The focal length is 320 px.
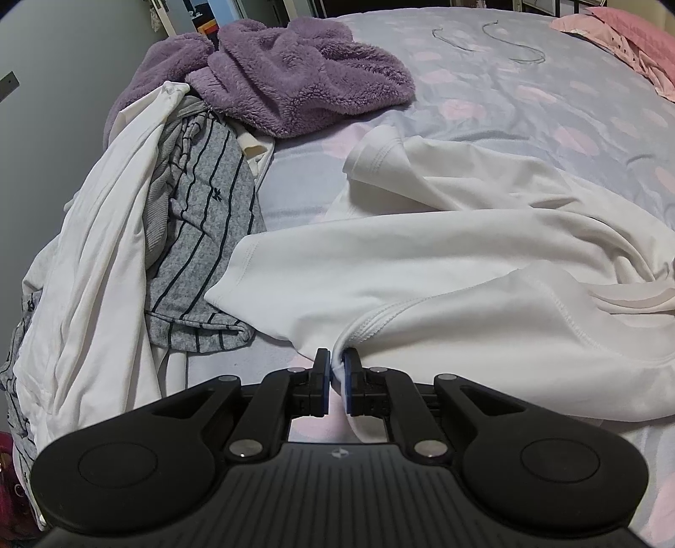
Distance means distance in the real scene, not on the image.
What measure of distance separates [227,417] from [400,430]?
0.150ft

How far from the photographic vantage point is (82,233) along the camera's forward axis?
235mm

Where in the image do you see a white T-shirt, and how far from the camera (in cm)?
(443, 269), 23.8 cm

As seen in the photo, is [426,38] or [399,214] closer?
[399,214]

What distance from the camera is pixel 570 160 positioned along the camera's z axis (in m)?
0.291

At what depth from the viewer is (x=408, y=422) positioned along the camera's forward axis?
6.9 centimetres

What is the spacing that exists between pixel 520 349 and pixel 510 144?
0.940ft

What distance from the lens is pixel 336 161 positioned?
36.1cm

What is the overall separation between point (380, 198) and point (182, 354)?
230mm

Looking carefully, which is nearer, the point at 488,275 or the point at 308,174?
the point at 488,275

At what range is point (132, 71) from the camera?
48.39 inches

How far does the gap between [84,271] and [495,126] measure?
496 millimetres

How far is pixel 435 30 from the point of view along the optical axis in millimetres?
684

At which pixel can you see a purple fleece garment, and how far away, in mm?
[291,80], 352 mm

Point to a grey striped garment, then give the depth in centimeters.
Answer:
(203, 236), 28.8 centimeters

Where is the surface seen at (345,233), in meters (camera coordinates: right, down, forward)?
(0.007, -0.034, 0.257)

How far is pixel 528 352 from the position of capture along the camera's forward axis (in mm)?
152

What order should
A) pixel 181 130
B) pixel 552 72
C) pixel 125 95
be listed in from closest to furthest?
1. pixel 181 130
2. pixel 125 95
3. pixel 552 72

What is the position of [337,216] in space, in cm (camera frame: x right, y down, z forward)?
(0.0, -5.7, 30.6)

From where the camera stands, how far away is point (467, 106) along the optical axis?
388mm
